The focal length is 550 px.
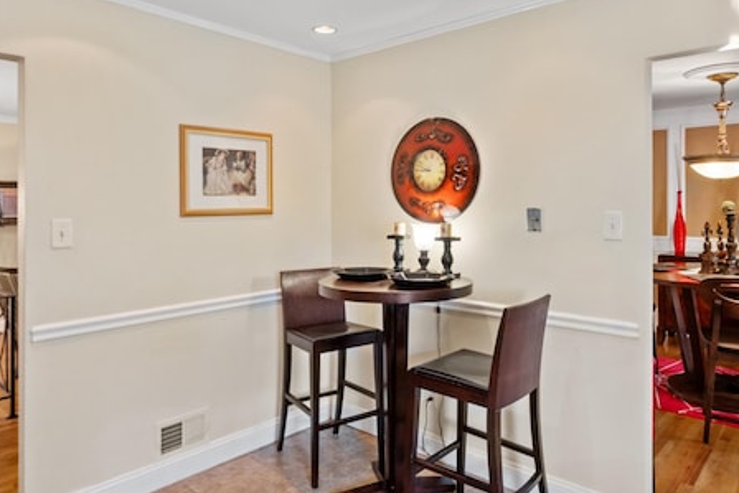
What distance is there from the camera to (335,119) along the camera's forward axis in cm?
347

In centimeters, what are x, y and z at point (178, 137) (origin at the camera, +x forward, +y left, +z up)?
(278, 96, 55)

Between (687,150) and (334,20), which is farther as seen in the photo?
(687,150)

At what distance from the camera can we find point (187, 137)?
110 inches

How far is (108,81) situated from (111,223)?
2.11 feet

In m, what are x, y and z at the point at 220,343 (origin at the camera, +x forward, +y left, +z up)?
(3.01, 0.80, -0.52)

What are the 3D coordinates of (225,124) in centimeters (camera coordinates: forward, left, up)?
(297, 78, 66)

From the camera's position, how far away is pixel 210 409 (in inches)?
117

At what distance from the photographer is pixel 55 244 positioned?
2.38 metres

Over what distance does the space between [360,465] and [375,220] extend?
1370 millimetres

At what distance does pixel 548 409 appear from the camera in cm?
256

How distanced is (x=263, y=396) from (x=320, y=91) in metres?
1.88

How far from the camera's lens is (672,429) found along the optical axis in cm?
340

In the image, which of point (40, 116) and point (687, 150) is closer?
point (40, 116)

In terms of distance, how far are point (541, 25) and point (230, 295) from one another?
2103mm

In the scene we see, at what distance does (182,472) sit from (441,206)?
6.25 feet

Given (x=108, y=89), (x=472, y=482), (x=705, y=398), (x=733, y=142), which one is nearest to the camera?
(x=472, y=482)

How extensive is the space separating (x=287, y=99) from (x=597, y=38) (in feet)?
5.73

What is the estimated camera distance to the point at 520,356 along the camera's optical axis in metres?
2.11

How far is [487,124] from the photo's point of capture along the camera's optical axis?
8.94 ft

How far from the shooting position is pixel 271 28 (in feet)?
9.63

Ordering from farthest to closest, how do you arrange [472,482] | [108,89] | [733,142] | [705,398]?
[733,142]
[705,398]
[108,89]
[472,482]

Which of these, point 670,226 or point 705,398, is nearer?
point 705,398
